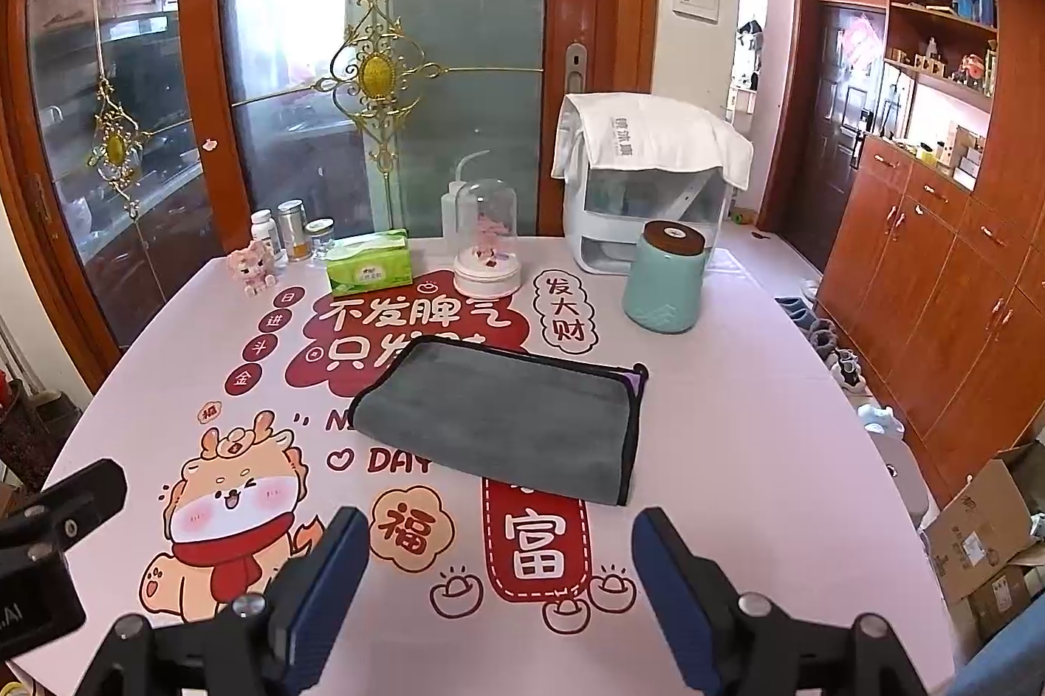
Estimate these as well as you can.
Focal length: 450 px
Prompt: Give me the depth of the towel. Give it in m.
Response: 0.486 m.

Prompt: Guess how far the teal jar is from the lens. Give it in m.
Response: 0.561 m.

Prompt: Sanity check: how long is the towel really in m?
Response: 0.304 m.

